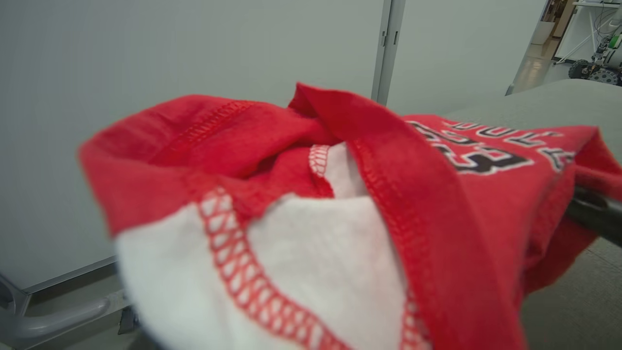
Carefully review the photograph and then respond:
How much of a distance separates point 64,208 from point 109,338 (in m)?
0.28

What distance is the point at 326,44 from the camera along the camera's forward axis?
1.841 ft

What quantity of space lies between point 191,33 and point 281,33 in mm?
174

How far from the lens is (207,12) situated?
0.40 metres

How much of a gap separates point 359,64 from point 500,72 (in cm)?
88.5

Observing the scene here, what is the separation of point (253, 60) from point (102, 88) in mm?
268

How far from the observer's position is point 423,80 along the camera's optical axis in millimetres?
819

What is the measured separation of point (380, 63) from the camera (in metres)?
0.69

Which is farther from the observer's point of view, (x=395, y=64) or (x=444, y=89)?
(x=444, y=89)

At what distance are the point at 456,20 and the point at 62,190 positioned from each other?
3.653 ft

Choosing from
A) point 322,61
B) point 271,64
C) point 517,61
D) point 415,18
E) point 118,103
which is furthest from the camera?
point 517,61

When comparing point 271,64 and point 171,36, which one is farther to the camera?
point 271,64

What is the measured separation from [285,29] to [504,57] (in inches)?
42.43

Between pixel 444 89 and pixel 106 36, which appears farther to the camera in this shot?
pixel 444 89

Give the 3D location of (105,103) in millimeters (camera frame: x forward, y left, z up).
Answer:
(388, 354, 107)

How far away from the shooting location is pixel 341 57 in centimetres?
60.2

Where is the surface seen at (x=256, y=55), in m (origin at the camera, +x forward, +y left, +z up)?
(0.488, 0.117, 0.230)

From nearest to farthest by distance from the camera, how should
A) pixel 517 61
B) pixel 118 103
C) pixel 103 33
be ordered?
pixel 103 33 < pixel 118 103 < pixel 517 61

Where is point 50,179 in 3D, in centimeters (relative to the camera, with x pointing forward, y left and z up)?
(39.1, 46.5, -2.3)

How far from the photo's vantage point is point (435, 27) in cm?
72.3

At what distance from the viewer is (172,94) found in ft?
1.43

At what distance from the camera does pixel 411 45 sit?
710 mm

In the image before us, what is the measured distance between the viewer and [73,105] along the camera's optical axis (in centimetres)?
36.4
